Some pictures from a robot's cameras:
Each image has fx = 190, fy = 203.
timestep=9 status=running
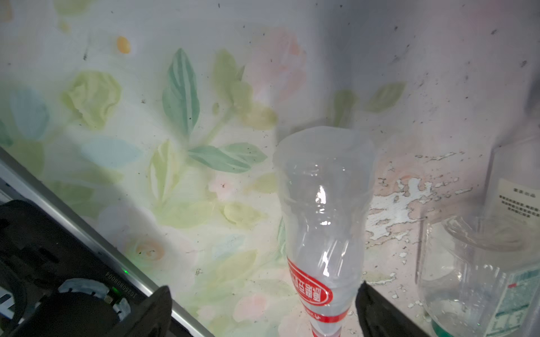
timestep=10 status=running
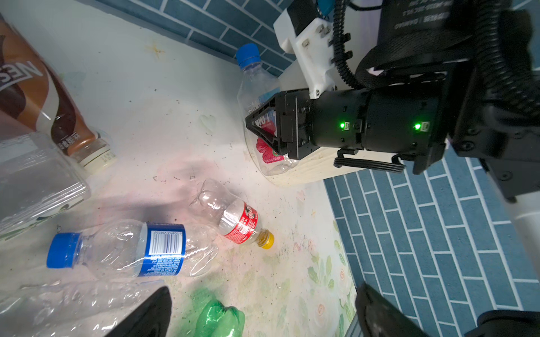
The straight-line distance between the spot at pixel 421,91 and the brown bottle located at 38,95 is 0.321 m.
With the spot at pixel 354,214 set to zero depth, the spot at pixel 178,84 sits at -0.318 m.
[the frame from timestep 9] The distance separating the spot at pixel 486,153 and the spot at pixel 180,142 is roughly 0.256 m.
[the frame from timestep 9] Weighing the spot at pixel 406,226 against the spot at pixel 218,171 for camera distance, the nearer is the spot at pixel 218,171.
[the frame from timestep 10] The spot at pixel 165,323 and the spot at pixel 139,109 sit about 0.289 m from each other.
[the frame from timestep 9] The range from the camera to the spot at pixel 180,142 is 0.139 m.
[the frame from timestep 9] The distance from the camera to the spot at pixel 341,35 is 0.124 m.
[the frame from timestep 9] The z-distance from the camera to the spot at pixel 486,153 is 0.163 m.
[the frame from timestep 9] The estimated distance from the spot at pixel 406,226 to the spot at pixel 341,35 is 0.169 m.
